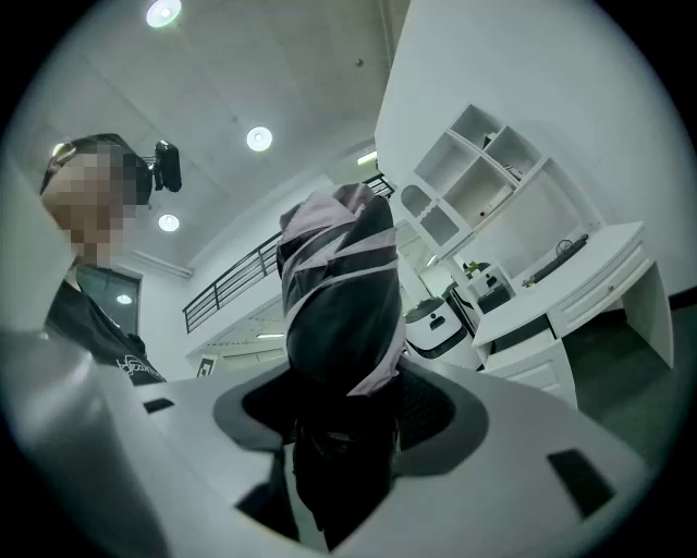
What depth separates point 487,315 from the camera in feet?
2.779

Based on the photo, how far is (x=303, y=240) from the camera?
3.60 inches

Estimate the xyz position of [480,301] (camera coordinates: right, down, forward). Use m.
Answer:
(0.861, 0.164, 0.905)

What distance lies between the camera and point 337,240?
8.8cm

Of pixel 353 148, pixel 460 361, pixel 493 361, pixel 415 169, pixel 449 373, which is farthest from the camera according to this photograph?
pixel 353 148

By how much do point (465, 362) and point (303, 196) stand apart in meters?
4.110

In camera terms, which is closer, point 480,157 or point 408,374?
point 408,374

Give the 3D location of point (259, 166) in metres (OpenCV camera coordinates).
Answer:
(-1.950, -2.400, 2.928)

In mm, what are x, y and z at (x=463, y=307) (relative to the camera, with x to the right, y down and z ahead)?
(1248, 345, 1575)

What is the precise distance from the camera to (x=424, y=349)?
1347 millimetres

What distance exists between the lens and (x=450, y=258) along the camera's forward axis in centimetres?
110.3

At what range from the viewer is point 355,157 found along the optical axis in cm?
373.6

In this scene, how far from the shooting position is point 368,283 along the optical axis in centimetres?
8.5

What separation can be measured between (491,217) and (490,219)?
0.077 ft

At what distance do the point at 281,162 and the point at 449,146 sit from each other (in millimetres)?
3504

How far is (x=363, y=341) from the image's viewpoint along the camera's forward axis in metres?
0.082

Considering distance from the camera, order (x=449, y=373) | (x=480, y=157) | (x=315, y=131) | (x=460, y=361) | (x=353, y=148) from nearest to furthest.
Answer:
(x=449, y=373) < (x=480, y=157) < (x=460, y=361) < (x=315, y=131) < (x=353, y=148)

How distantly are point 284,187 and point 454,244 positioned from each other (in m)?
3.935

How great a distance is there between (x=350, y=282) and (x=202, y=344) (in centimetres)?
434.2

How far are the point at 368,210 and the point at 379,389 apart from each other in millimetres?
105

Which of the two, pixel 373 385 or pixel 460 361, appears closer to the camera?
pixel 373 385

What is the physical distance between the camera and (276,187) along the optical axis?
11.378 ft

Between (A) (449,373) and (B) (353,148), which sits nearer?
(A) (449,373)
